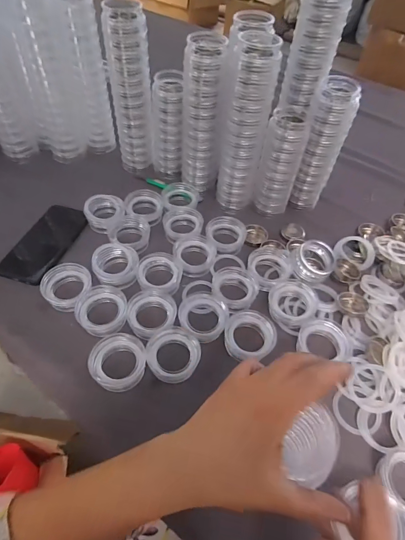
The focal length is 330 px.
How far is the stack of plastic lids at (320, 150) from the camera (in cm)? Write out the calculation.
Edge pixels: (348, 76), (296, 208)
True size ≈ 25.2 cm
Size in the image = √((348 − 296)² + (208 − 76)²) = 142 px
Depth = focal length × true size ÷ size in the image = 330 × 25.2 ÷ 142 = 58.6 cm
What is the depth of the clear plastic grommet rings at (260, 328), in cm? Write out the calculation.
Edge pixels: (223, 335), (277, 335)
True size ≈ 7.2 cm
Size in the image = 277 − 223 = 54 px
Depth = focal length × true size ÷ size in the image = 330 × 7.2 ÷ 54 = 44.0 cm
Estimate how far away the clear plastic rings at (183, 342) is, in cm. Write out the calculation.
Edge pixels: (173, 327), (173, 383)
True size ≈ 7.5 cm
Size in the image = 383 − 327 = 56 px
Depth = focal length × true size ÷ size in the image = 330 × 7.5 ÷ 56 = 44.2 cm
